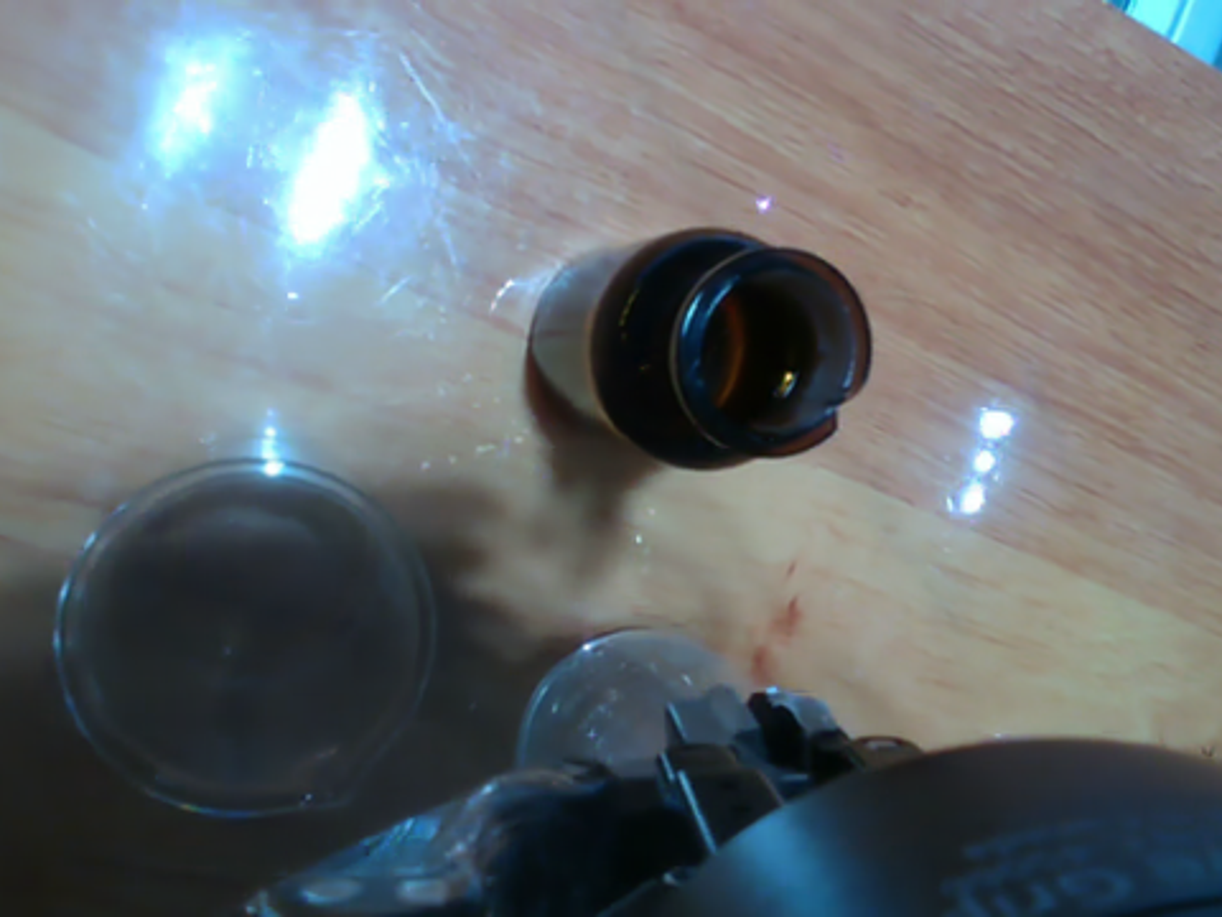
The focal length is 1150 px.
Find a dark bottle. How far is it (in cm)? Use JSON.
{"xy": [698, 327], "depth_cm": 22.6}
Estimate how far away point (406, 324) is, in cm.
31.4
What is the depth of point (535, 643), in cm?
33.4
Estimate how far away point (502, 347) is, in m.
0.322
